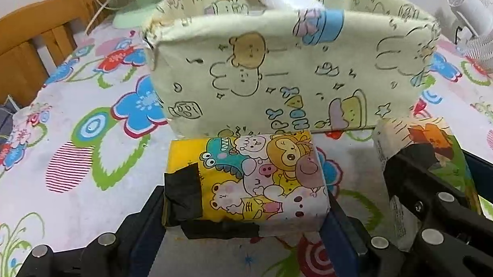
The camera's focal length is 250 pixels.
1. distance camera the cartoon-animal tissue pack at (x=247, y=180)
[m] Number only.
0.11
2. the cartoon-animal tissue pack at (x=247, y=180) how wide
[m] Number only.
0.05
